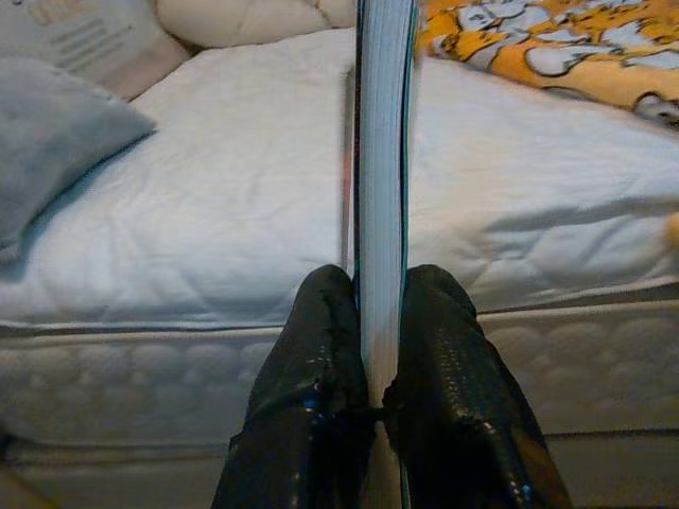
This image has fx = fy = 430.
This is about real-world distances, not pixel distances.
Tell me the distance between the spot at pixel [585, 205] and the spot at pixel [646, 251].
~0.071 m
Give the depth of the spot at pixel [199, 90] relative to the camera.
About 0.975 m from the camera.
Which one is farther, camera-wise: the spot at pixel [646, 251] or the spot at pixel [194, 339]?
The spot at pixel [194, 339] is further away.
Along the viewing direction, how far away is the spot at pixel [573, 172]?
The camera is 0.470 m from the spot at pixel [573, 172].
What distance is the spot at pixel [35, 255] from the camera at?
Looks like 0.529 m.
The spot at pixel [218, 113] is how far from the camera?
The spot at pixel [218, 113] sits about 0.818 m away.
